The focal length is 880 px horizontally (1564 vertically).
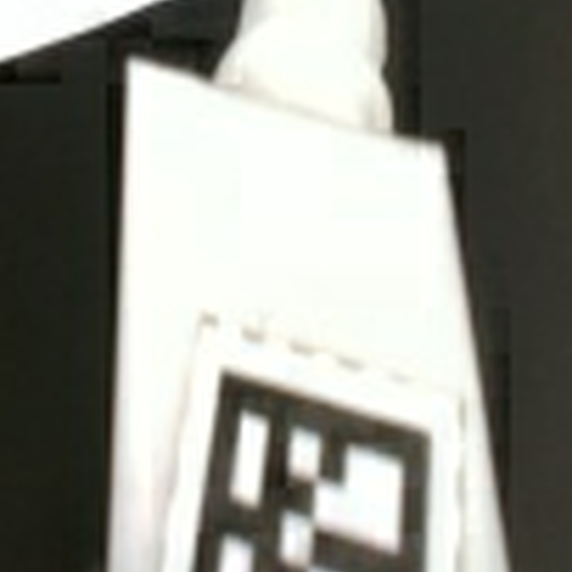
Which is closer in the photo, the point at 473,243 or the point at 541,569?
the point at 541,569

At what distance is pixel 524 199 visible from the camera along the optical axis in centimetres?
18.4

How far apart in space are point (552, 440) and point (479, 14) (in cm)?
6.4

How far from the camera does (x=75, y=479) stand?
6.55 inches

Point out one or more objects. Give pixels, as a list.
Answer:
- stool leg (305, 434)

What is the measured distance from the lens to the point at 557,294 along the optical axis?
0.17 metres

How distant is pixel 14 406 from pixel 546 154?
0.370 feet

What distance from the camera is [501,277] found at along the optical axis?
0.18 m

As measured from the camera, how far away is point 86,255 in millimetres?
185

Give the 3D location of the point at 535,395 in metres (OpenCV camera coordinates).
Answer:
(0.046, 0.011, 0.168)

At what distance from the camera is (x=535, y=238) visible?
180 millimetres

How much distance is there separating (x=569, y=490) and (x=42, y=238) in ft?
0.36

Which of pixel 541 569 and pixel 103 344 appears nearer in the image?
pixel 541 569

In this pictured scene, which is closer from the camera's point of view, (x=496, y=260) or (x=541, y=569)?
(x=541, y=569)

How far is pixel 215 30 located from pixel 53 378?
0.06m

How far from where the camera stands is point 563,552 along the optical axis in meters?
0.16

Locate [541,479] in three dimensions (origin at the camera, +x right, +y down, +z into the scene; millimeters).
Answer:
(46, 19, 162)

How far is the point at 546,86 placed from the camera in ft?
0.64
